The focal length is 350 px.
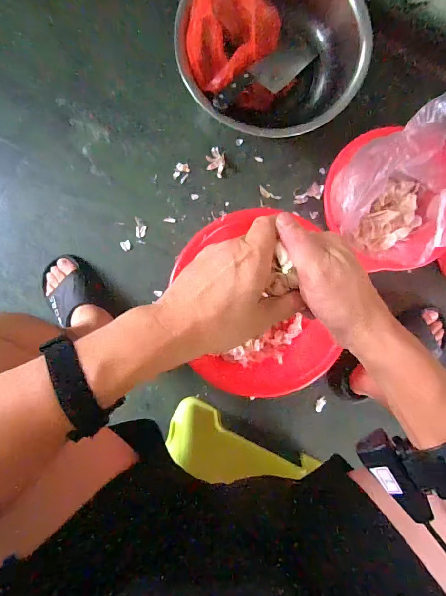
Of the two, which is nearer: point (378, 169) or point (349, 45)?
point (378, 169)

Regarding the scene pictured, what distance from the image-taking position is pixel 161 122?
29.48 inches

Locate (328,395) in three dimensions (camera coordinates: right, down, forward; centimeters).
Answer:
(23.4, 21.4, 78.6)

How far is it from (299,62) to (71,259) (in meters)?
0.639

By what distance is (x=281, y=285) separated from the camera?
0.300 meters

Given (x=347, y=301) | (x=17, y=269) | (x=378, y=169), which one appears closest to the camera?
(x=347, y=301)

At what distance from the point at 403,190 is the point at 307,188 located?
199mm

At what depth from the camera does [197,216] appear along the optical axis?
76.4cm

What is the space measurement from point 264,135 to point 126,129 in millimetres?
309

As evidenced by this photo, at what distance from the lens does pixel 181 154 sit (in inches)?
29.59

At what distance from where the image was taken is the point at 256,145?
0.750 metres

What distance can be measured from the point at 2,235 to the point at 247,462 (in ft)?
2.327

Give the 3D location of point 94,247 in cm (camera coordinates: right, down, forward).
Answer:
(-28.3, -11.2, 75.4)

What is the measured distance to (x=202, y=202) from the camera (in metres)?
0.761

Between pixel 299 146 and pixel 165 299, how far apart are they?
0.606m

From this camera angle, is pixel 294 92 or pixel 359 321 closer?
pixel 359 321

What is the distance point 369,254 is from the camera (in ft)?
2.421

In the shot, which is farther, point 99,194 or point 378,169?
point 99,194

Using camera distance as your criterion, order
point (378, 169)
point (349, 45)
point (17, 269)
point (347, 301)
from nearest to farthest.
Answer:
point (347, 301) → point (378, 169) → point (349, 45) → point (17, 269)

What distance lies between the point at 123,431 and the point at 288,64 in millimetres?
772

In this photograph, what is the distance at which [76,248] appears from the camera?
750 millimetres

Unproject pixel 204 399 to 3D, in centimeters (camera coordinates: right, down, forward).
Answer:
(-4.2, 22.4, 79.1)

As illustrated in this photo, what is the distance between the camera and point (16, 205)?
29.89 inches
